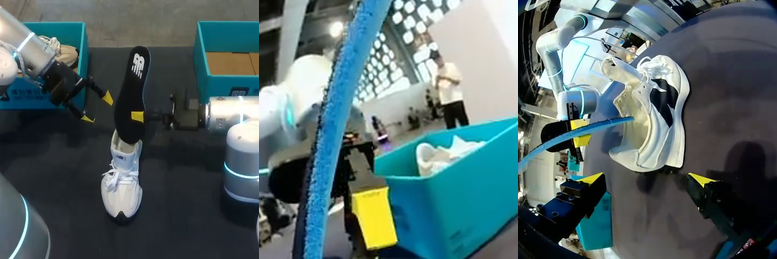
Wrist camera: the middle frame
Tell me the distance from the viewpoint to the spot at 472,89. ~5.82 meters.
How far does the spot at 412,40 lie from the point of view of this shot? ~7.06 meters.
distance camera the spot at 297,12 ~5.58 meters.
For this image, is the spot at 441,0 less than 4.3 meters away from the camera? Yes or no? No.
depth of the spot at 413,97 ~7.20 meters.
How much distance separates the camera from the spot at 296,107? ~0.36 meters.
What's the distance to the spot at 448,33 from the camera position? ~5.87 meters.
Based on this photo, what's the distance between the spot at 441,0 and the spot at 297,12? ~3.44 meters.
